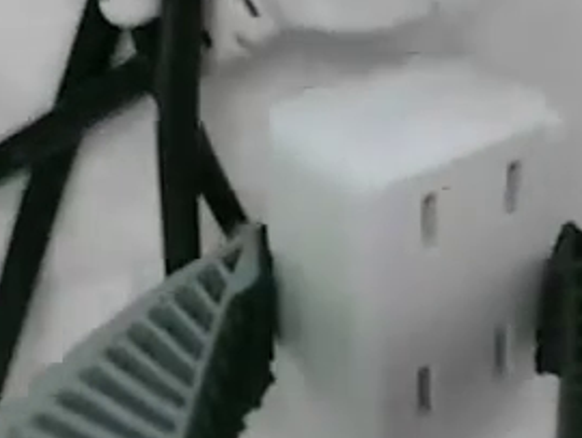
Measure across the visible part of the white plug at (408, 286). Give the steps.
Real span ≈ 2.9 cm
Opposite edges: (279, 286), (537, 286)
Apparent span = 537 − 279 = 258 px
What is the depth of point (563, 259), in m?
0.109
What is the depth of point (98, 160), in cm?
12.5
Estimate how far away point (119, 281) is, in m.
0.132
